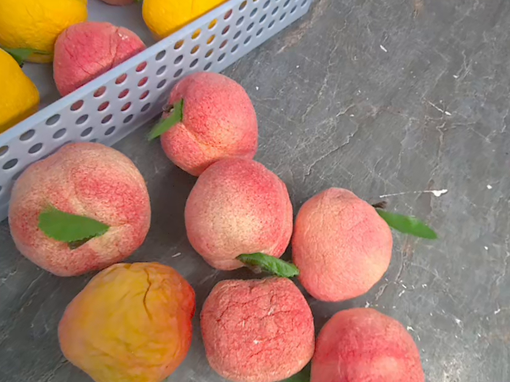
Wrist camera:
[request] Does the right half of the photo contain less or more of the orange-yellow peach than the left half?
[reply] Less
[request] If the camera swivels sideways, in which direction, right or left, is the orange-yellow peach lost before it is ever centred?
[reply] Right
